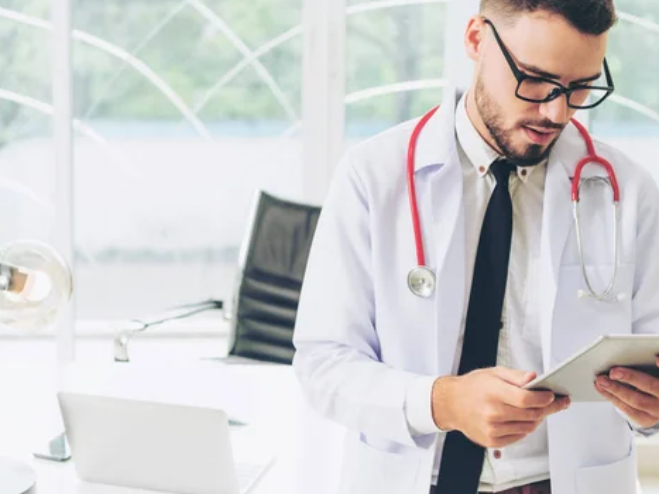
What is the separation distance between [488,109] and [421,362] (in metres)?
0.37

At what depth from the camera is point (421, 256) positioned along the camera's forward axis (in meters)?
1.32

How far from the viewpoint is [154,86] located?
4293 mm

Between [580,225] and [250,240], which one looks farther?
[250,240]

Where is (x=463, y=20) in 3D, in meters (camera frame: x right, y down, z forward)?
(0.42, -0.72, 3.02)

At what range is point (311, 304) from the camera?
53.4 inches

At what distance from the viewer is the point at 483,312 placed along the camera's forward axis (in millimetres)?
1321

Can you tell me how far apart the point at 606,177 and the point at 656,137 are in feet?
6.70

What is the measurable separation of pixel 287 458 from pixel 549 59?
2.96ft

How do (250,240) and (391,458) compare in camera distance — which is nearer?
(391,458)

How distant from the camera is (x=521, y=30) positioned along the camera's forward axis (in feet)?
4.27

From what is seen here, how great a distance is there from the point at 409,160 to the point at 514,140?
151 millimetres

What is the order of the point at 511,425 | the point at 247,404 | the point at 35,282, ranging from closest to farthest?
the point at 511,425, the point at 35,282, the point at 247,404

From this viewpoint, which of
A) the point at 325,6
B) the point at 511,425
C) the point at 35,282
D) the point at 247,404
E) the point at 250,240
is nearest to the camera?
the point at 511,425

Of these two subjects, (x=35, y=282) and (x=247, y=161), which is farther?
(x=247, y=161)

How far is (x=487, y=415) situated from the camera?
3.82 ft

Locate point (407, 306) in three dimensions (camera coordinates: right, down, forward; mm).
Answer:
(107, 83, 1323)

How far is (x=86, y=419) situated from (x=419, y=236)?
66cm

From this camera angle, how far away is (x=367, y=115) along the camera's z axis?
3.48 metres

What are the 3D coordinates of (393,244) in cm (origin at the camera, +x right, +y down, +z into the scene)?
(9, 0, 135)

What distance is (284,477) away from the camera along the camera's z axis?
171 centimetres

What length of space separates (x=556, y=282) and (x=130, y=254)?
14.5ft

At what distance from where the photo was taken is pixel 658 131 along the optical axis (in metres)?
3.24
